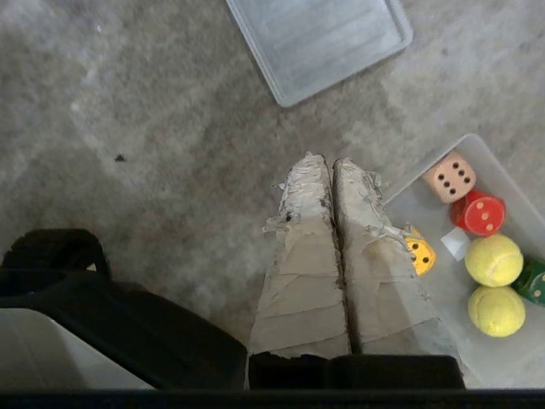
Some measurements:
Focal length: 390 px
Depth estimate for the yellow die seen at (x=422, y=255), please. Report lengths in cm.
Close to 46.4 centimetres.

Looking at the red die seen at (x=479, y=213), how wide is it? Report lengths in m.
Approximately 0.061 metres.

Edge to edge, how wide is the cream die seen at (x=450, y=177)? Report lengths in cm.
About 5.1 centimetres across.

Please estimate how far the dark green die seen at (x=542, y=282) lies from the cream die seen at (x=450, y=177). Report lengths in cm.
approx 17.4 centimetres

